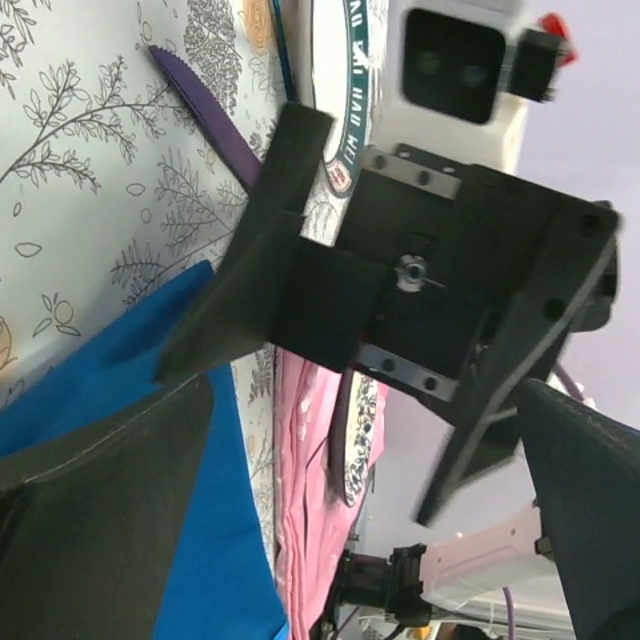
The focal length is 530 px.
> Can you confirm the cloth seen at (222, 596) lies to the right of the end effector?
no
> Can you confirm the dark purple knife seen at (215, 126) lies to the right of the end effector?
no
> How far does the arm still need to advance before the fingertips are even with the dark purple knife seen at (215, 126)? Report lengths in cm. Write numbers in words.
fourteen centimetres
